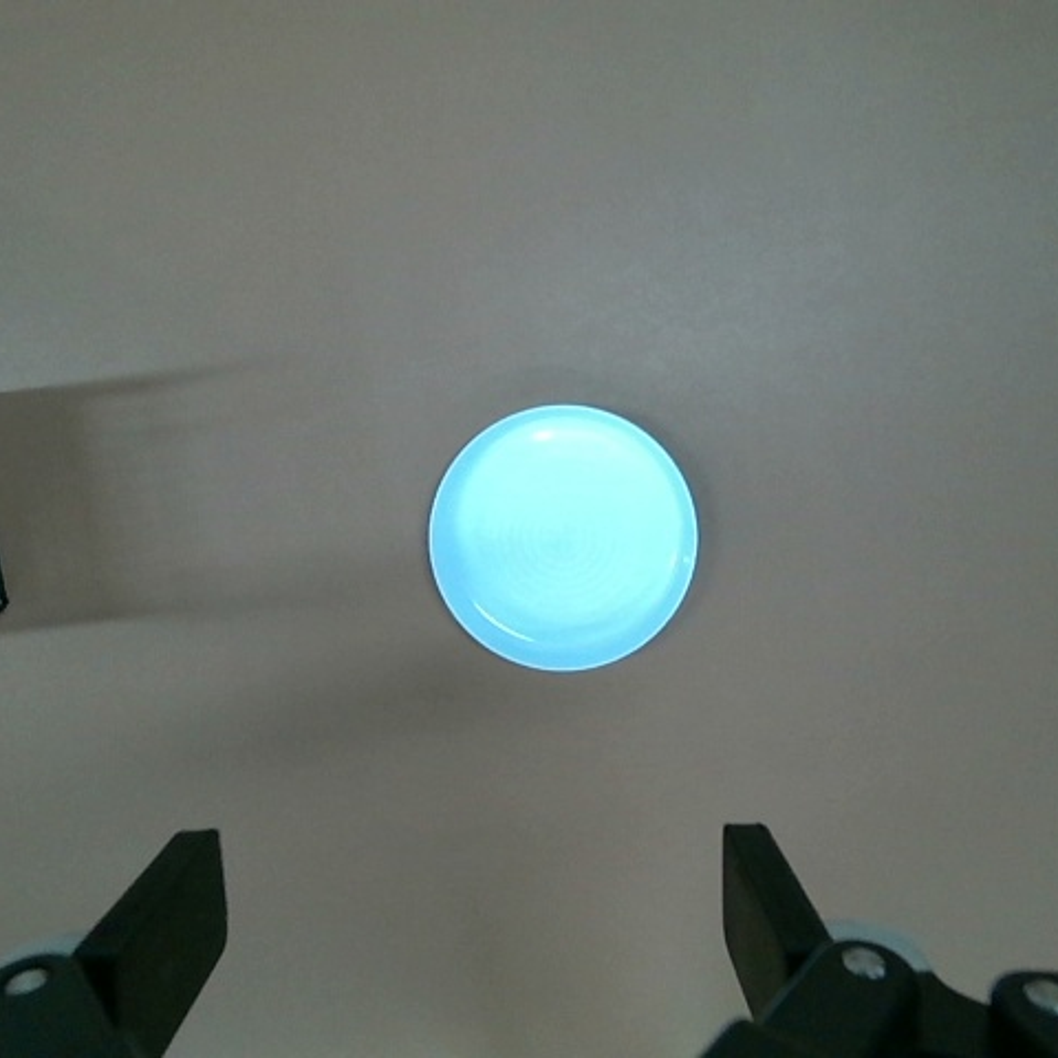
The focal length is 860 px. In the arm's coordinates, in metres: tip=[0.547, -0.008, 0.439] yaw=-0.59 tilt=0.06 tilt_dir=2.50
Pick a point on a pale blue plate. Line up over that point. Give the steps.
Pale blue plate: pixel (560, 541)
Going straight down, the gripper lands at: (543, 546)
Gap right in the image ≈ 0.012 m
Gap up in the image ≈ 0.004 m
Image right, in the arm's axes = (cos(yaw), sin(yaw)) = (cos(-0.59), sin(-0.59)) = (0.831, -0.556)
Image up, in the arm's axes = (-sin(yaw), cos(yaw)) = (0.556, 0.831)
Move = gap right × image right + gap up × image up = 0.012 × (0.831, -0.556) + 0.004 × (0.556, 0.831) = (0.012, -0.003) m
New position = tip + move = (0.547, -0.008) + (0.012, -0.003) = (0.559, -0.011) m
Distance to move = √(0.012² + (-0.003)²) = 0.012 m
Lined up before the move (within 0.02 m)? 0.012 < 0.02, so yes
